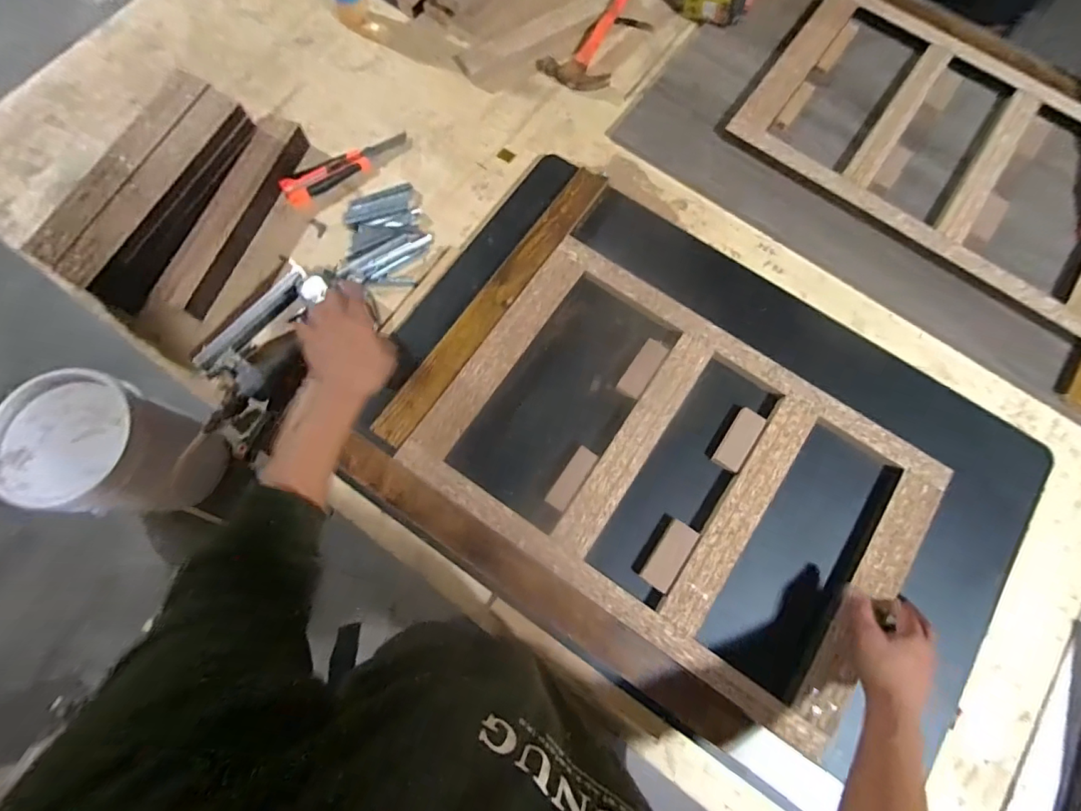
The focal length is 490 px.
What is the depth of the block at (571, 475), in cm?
58.9
